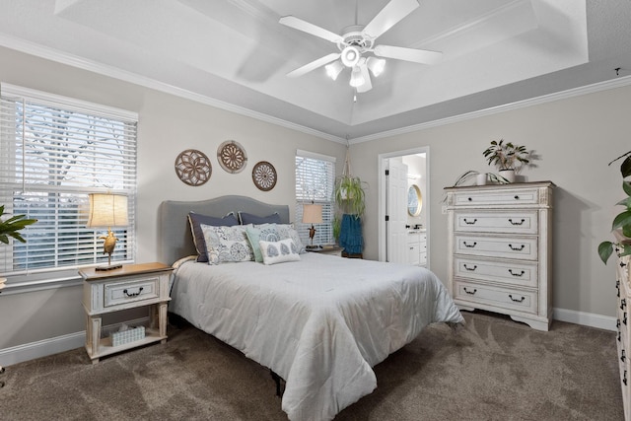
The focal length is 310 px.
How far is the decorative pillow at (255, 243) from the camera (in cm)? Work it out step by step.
Opposite edges: (250, 224), (262, 262)
Actual span: about 39.5 cm
Span in the image = sqrt((262 - 250)^2 + (262 - 224)^2) = 40 px
Depth = focal length * actual span / span in the image = 310 * 39.5 / 40 = 306.1 cm
